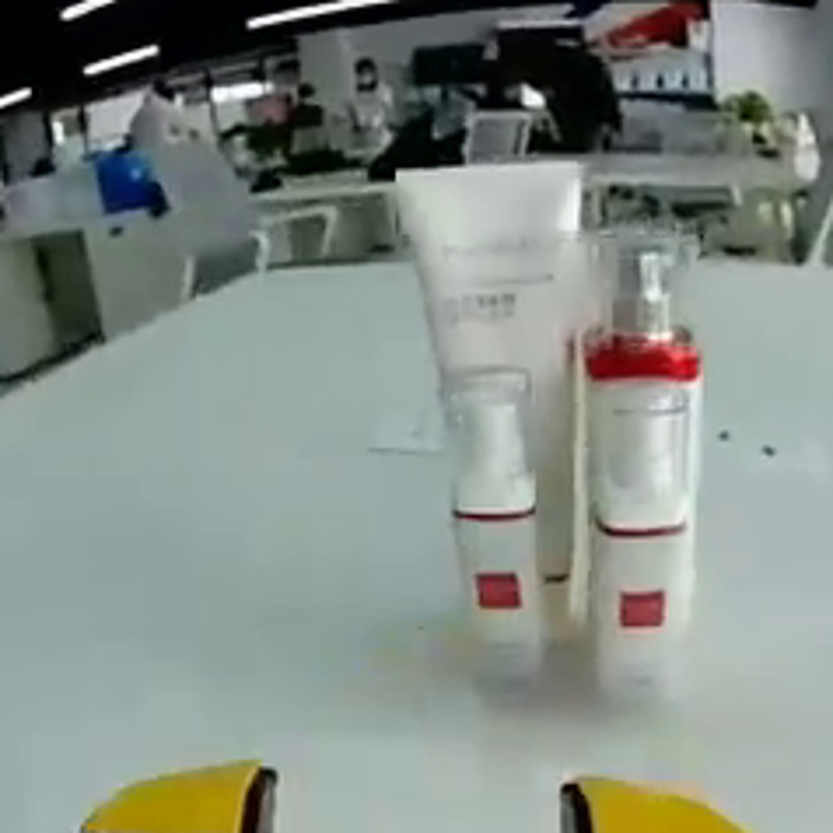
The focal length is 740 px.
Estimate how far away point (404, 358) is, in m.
0.647
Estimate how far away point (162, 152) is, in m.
2.102
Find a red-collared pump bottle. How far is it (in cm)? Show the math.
Location: (642, 365)
Opposite edges: (589, 463), (698, 463)
Size in pixels = 698 - 589 = 109 px
Real size ~ 3.4 cm
Distance = focal length * real size / size in pixels = 740 * 3.4 / 109 = 23.1 cm
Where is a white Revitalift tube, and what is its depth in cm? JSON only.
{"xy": [488, 225], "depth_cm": 23.1}
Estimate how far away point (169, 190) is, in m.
2.037
